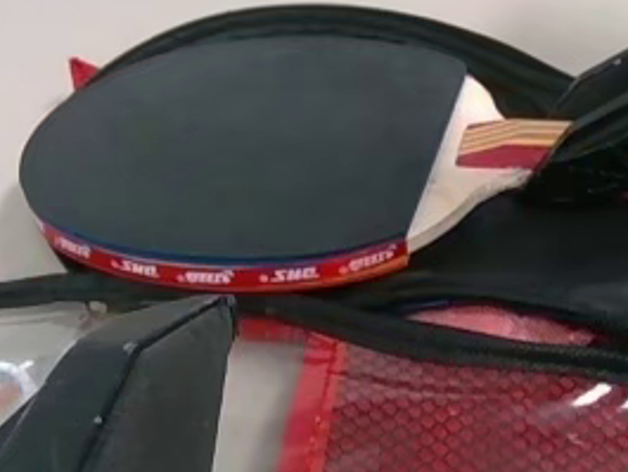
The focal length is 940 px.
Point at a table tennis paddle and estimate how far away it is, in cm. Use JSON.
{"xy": [299, 148], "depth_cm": 32.0}
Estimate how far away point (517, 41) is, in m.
0.39
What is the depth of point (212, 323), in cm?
9.8
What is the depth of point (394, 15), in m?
0.39
